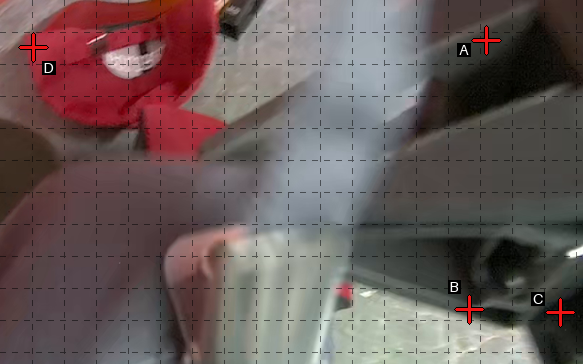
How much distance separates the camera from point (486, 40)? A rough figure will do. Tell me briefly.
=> The depth is 12 cm.
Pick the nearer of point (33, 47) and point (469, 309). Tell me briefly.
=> Point (469, 309), I think.
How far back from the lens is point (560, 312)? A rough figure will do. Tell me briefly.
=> Point (560, 312) sits about 13 cm away.
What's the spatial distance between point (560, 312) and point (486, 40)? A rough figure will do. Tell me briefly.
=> I get 6 cm.
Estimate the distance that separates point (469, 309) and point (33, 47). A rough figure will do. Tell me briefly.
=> My estimate is 43 cm.
